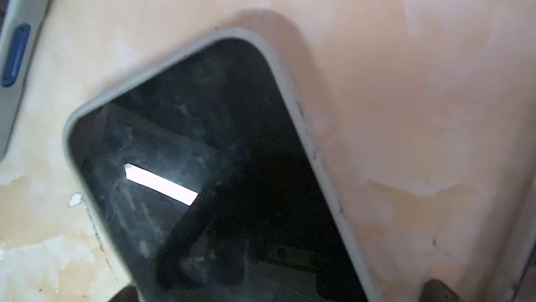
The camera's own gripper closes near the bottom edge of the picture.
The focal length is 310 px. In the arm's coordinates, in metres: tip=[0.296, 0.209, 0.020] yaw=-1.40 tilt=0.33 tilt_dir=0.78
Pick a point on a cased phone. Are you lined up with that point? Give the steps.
Cased phone: pixel (234, 218)
Spot straight below the gripper: (279, 291)
Error right in the image ≈ -0.015 m
Error up in the image ≈ 0.022 m
Image right, in the arm's axes = (cos(yaw), sin(yaw)) = (cos(-1.40), sin(-1.40)) = (0.170, -0.985)
Image up, in the arm's axes = (-sin(yaw), cos(yaw)) = (0.985, 0.170)
Move = error right * image right + error up * image up = -0.015 * (0.170, -0.985) + 0.022 * (0.985, 0.170) = (0.019, 0.019) m
Target = tip + move = (0.296, 0.209) + (0.019, 0.019) = (0.315, 0.228) m
Length of the move = sqrt(0.019^2 + 0.019^2) = 0.027 m
Lined up (within 0.02 m)? 0.027 >= 0.02, so no
